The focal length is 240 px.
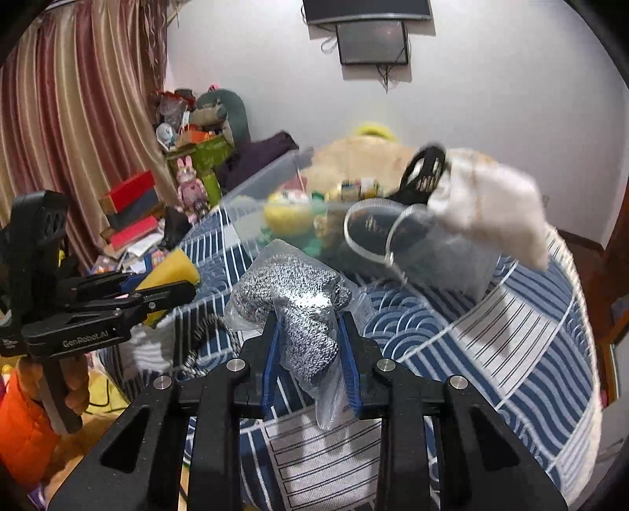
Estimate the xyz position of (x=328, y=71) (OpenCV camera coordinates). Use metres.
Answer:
(0.135, -1.173, 1.164)

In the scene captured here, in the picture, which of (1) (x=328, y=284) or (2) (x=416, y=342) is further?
(2) (x=416, y=342)

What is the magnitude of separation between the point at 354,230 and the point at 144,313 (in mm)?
164

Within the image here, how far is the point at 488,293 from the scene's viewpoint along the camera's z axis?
0.536 feet

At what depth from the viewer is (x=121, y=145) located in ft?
3.94

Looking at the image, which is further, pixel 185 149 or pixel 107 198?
pixel 185 149

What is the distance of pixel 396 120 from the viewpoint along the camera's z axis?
1230mm

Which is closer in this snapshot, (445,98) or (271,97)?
(445,98)

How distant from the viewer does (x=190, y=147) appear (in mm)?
1341

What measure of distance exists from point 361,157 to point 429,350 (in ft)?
2.23

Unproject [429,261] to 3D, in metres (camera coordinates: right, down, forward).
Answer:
(0.092, 0.000, 0.167)

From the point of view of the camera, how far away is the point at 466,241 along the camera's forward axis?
0.453ft

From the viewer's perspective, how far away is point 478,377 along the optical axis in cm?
11.9

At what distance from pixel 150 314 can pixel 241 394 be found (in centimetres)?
14.1

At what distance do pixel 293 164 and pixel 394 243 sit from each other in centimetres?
22.4

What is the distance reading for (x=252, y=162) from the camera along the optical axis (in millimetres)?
736

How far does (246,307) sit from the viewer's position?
0.13 m

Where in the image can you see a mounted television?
[369,12]
